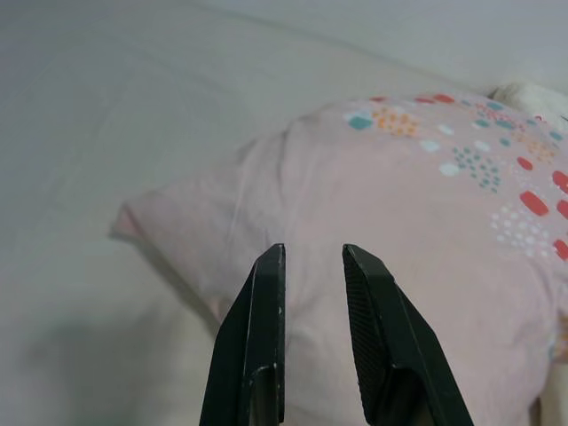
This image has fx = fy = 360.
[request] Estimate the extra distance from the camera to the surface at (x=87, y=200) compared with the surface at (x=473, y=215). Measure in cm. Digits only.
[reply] 12
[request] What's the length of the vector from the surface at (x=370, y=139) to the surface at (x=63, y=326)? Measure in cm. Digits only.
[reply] 37
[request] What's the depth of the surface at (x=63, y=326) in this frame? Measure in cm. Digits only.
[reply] 36
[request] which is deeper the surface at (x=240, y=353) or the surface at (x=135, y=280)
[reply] surface at (x=135, y=280)
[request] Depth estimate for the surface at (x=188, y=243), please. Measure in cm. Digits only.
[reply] 33
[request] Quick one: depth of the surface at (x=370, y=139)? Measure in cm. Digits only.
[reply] 37
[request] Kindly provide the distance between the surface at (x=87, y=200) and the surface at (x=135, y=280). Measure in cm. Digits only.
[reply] 14
